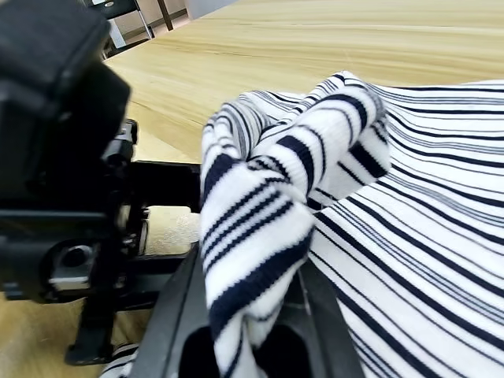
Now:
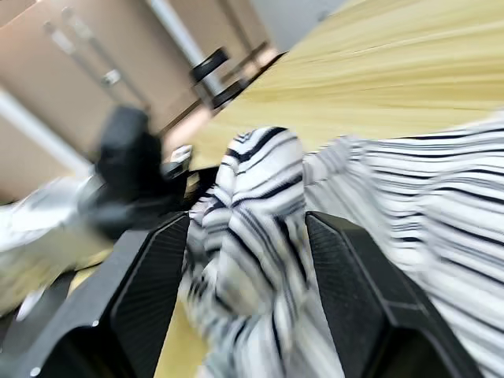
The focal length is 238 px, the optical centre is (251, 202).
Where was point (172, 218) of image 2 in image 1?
on the gripper
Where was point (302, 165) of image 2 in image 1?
moved
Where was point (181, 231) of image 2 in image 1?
on the gripper
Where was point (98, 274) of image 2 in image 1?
on the gripper
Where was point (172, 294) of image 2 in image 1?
on the gripper
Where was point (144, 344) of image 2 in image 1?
on the gripper
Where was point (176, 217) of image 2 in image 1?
on the gripper
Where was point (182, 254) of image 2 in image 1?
on the gripper
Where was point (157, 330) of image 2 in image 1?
on the gripper
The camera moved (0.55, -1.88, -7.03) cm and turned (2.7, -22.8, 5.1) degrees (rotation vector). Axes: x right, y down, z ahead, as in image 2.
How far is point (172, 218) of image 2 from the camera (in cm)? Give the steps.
Match in image 1: it moves with the camera, so can't triangulate
Estimated depth ≈ 9.2 cm
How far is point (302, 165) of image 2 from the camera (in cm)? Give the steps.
Match in image 1: it moved, so can't triangulate
Estimated depth ≈ 12.5 cm
